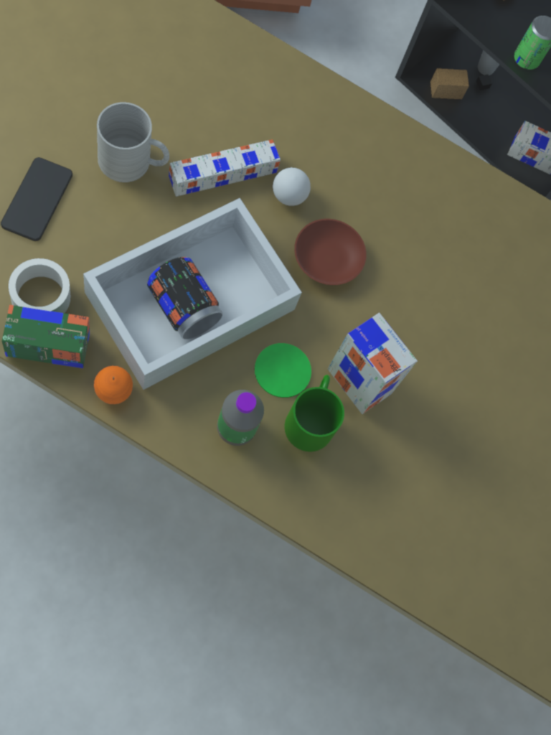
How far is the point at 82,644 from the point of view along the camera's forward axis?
7.393 ft

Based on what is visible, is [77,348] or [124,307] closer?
[77,348]

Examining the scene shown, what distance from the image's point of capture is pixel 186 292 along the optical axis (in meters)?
1.72

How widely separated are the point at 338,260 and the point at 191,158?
0.32m

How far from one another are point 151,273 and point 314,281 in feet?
0.94

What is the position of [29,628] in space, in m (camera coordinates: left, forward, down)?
(0.525, 2.249, 0.556)

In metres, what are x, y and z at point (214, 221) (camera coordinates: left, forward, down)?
(0.104, 1.797, -0.249)

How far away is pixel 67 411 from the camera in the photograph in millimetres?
2419

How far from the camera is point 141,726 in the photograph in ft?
7.27

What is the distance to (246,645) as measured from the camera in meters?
2.30

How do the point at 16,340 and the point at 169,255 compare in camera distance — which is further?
the point at 169,255

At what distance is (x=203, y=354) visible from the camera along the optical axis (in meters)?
1.76

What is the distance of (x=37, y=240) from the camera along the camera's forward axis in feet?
5.92

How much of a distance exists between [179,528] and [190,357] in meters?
0.74

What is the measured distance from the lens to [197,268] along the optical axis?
183.0cm

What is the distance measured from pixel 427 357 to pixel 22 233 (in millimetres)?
730

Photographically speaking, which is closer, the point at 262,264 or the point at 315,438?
the point at 315,438
